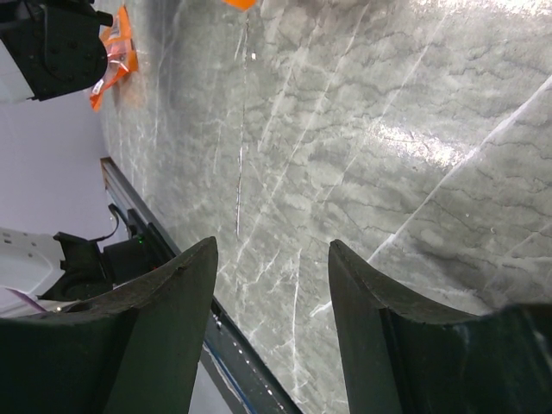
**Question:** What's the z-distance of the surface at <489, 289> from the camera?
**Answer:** 129 millimeters

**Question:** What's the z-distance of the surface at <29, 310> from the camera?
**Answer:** 707 millimeters

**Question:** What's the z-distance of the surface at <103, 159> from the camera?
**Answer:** 706 millimeters

